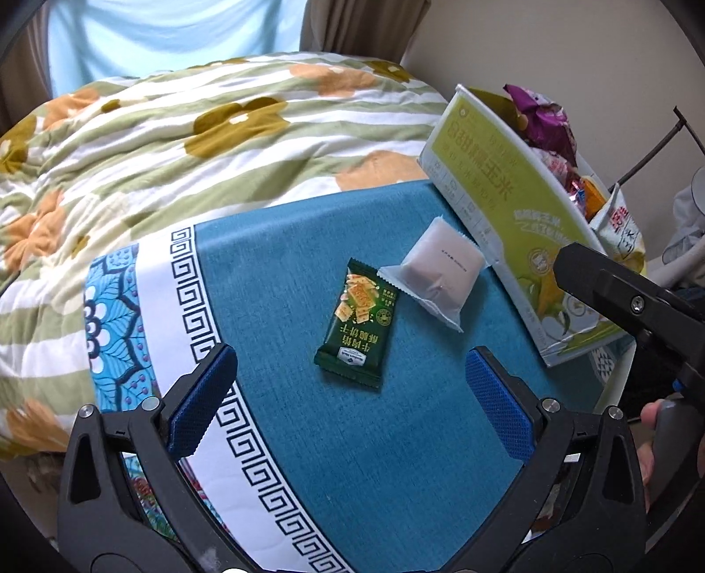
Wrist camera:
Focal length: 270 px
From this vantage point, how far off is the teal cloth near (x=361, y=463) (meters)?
It's roughly 0.165 meters from the lens.

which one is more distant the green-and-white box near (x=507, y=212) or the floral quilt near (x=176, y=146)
It would be the floral quilt.

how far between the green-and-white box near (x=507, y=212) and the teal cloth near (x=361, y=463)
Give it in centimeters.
My estimate is 25.9 centimeters.

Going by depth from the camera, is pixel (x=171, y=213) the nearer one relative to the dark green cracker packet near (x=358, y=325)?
No.

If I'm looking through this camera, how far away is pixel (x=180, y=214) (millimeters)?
Depth: 410 millimeters.

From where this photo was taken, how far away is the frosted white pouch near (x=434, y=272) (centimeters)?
The depth is 22.2 centimeters.

